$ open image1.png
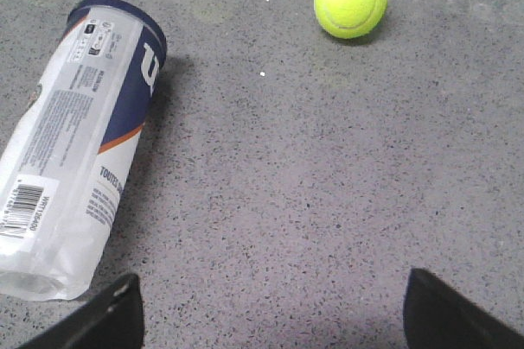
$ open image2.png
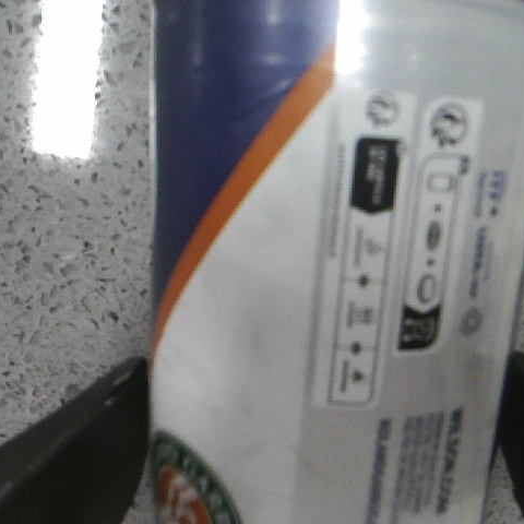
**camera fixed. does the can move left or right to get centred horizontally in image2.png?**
left

